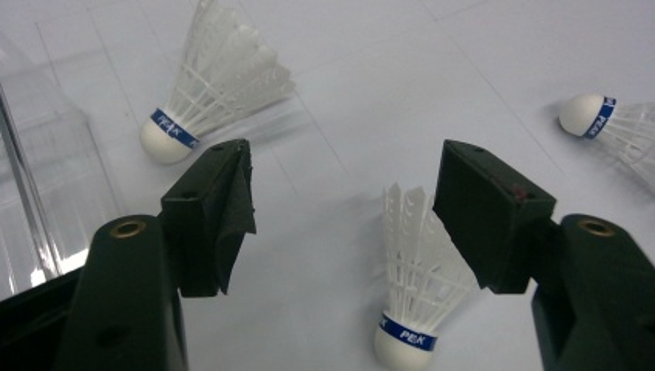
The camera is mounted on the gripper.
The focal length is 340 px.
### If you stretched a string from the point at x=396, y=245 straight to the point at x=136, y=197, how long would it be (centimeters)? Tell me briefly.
A string stretched from the point at x=396, y=245 to the point at x=136, y=197 would measure 13.4 centimeters.

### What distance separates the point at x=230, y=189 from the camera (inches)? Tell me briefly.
The z-distance from the camera to the point at x=230, y=189 is 3.5 inches.

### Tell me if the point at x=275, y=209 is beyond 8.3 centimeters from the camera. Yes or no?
Yes.

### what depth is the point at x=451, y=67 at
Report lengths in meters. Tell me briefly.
The point at x=451, y=67 appears at a camera distance of 0.228 meters.

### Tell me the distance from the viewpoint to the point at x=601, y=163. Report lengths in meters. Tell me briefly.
Along the camera's viewing axis, the point at x=601, y=163 is 0.211 meters out.

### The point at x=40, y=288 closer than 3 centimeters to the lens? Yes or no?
No.

